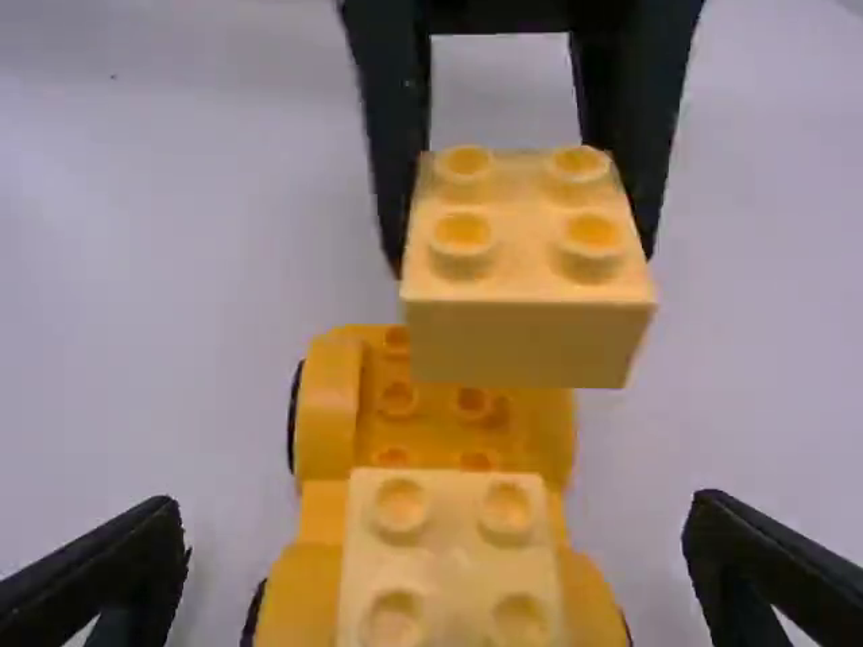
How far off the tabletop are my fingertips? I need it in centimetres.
2.7 centimetres
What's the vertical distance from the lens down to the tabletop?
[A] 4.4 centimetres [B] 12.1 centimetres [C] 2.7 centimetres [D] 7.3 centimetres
[B]
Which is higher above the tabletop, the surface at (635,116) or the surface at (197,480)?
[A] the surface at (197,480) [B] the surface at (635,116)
[B]
